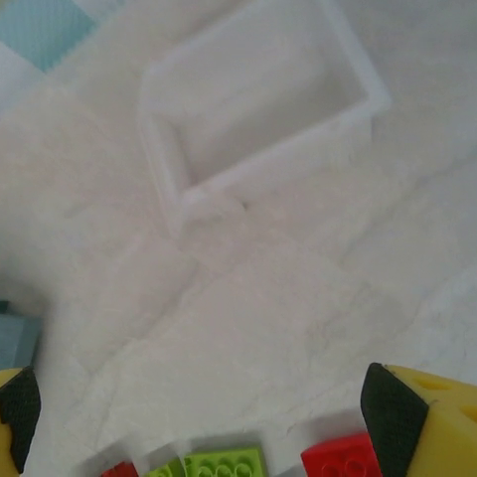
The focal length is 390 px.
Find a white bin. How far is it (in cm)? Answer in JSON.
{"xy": [271, 96], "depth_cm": 34.1}
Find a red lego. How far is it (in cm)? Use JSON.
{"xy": [349, 456], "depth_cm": 25.4}
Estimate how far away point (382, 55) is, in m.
0.307
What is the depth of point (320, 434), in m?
0.284
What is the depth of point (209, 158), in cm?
35.7
